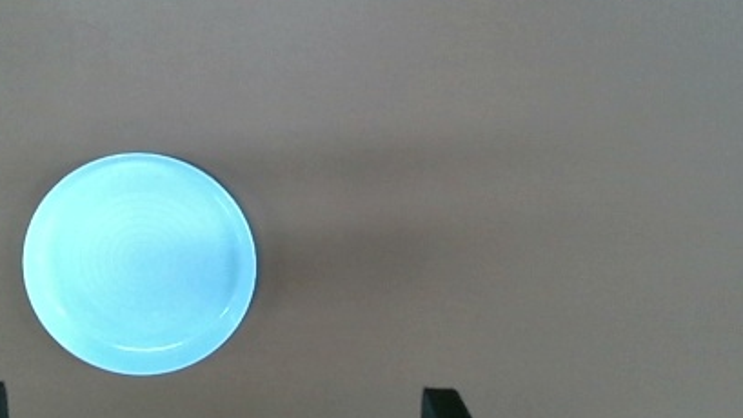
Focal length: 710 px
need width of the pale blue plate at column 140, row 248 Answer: That'd be about 18.6 cm.
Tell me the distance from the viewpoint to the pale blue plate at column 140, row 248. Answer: Its depth is about 57.3 cm.
